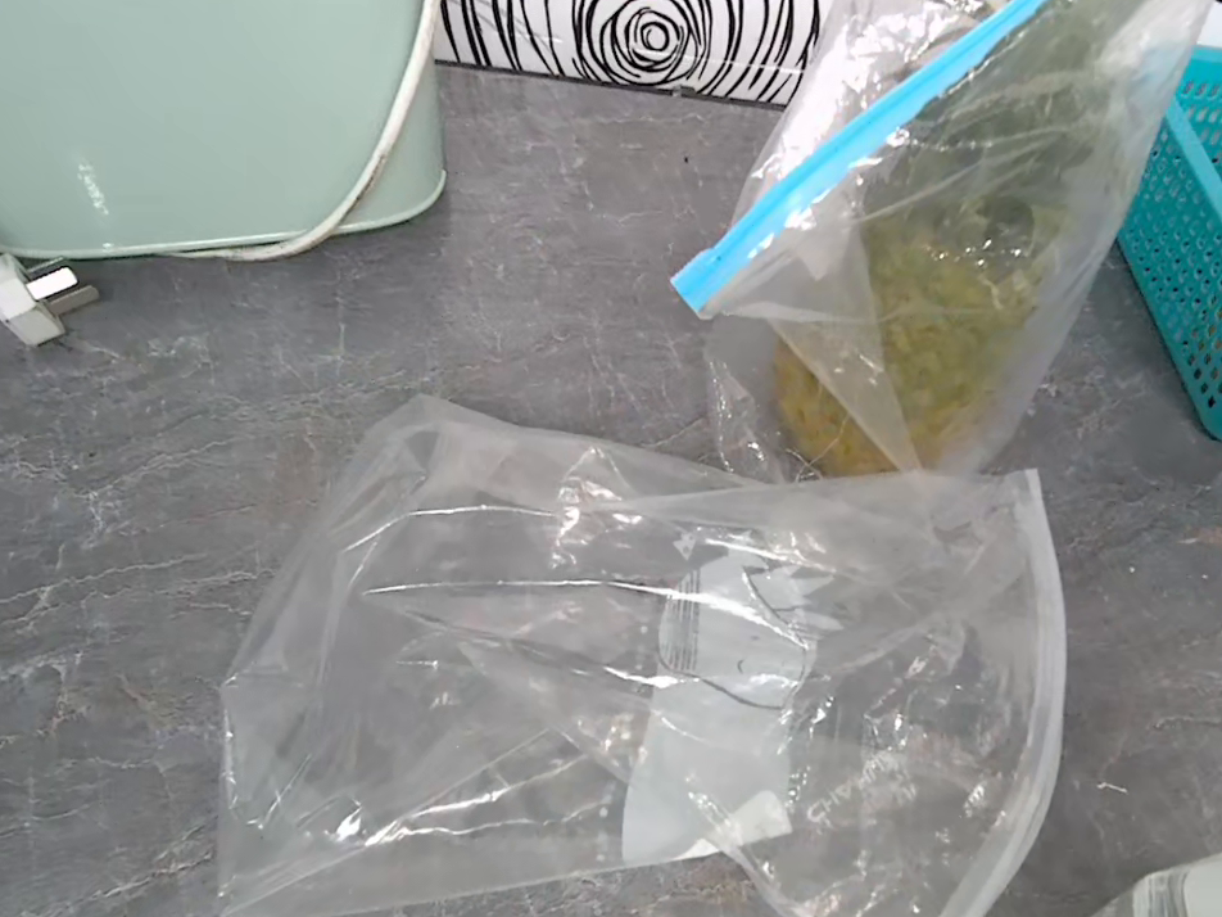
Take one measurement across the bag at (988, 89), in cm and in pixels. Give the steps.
True span ≈ 13.0 cm
Edge pixels: (835, 2), (1140, 176)
Apparent span = √((1140 − 835)² + (176 − 2)²) = 351 px
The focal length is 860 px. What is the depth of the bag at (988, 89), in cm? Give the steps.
Distance = focal length × true span ÷ apparent span = 860 × 13.0 ÷ 351 = 31.9 cm
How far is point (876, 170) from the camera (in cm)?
25.7
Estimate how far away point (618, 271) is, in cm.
50.6
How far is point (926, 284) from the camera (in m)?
0.337
